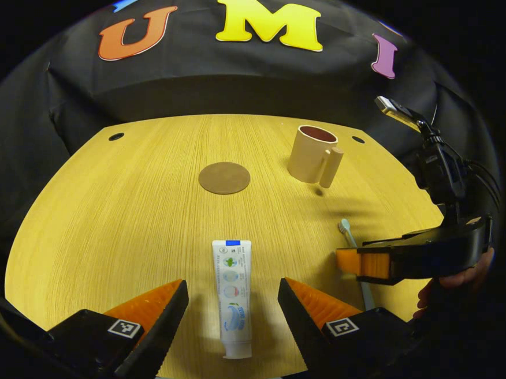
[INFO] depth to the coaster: 341 mm
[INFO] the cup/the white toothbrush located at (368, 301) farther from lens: the cup
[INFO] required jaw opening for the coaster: 95 mm
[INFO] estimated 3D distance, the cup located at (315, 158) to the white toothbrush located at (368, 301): 275 mm
